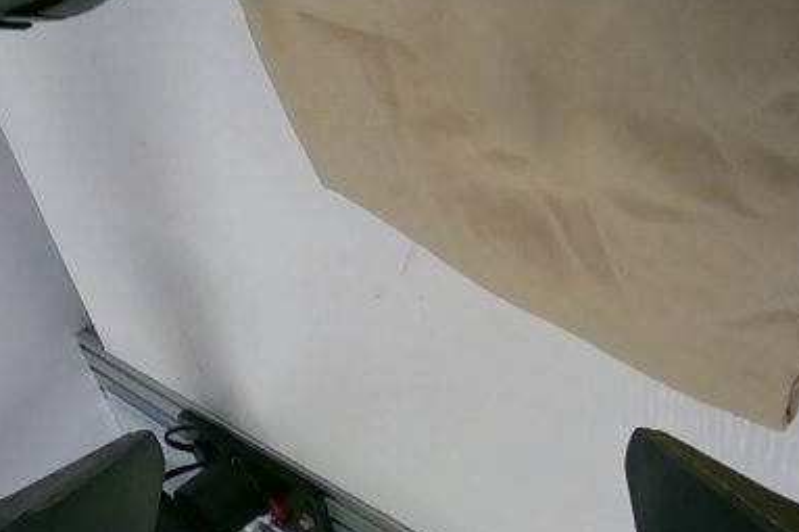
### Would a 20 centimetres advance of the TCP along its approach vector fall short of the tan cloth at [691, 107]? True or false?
false

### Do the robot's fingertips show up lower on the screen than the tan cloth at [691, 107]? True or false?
true

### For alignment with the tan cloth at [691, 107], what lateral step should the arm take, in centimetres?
7.9 to the right

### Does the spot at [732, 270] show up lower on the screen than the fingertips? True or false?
false

